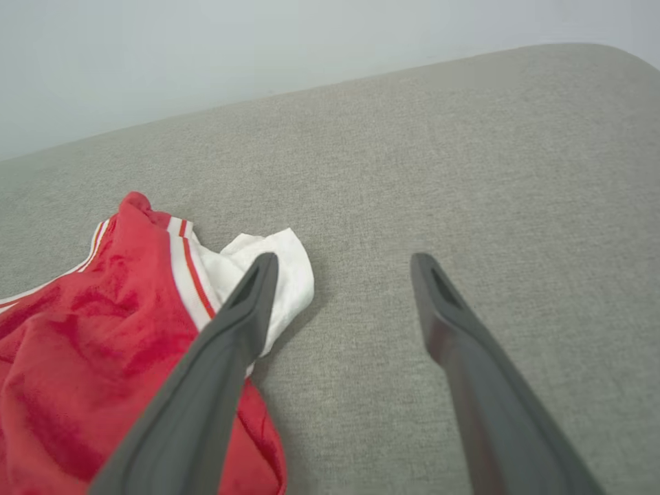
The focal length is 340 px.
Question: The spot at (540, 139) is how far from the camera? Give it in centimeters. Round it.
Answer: I'd estimate 25 centimeters.

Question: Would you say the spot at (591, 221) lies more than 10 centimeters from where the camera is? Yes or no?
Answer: yes

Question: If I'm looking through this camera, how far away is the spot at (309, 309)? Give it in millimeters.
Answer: Roughly 201 millimeters.

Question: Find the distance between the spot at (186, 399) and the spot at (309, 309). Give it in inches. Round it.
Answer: Straight line: 5 inches.

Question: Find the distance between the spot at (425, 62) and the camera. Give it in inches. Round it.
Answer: Approximately 21 inches.

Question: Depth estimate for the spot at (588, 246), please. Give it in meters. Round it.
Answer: I'd say 0.19 meters.

